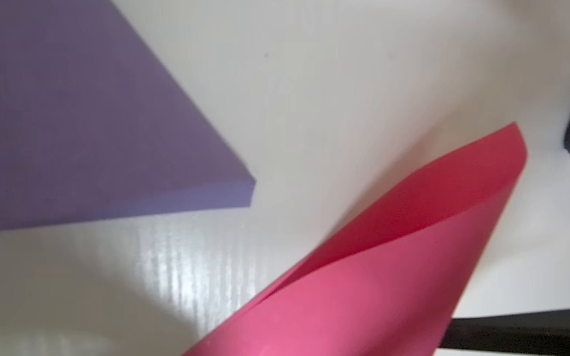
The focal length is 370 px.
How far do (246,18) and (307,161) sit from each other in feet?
0.123

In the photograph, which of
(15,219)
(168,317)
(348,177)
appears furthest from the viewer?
(348,177)

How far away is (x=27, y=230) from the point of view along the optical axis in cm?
6.6

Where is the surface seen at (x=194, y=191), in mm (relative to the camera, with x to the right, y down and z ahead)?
(-22, 3, 85)

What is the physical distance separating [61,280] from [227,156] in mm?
45

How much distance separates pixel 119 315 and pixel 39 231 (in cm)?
2.6

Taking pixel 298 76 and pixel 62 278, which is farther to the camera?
pixel 298 76

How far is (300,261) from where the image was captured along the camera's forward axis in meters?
0.112

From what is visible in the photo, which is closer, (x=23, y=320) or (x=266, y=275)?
(x=23, y=320)

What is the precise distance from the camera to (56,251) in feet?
0.228

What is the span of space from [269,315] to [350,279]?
30 mm

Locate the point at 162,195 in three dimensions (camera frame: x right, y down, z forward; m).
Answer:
(-0.028, 0.004, 0.080)

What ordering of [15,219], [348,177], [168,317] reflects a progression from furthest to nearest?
[348,177] > [168,317] > [15,219]

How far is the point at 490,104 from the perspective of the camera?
0.152 m

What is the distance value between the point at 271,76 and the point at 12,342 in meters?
0.078

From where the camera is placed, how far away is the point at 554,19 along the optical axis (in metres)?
0.166

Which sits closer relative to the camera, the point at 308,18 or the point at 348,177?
the point at 308,18

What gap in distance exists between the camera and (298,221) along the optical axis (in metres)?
0.107

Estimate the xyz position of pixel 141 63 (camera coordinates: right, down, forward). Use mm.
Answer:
(-28, -20, 70)

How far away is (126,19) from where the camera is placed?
67mm

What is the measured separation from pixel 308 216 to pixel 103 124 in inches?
2.42

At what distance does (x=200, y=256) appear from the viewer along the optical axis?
0.091 meters

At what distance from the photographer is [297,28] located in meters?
0.089
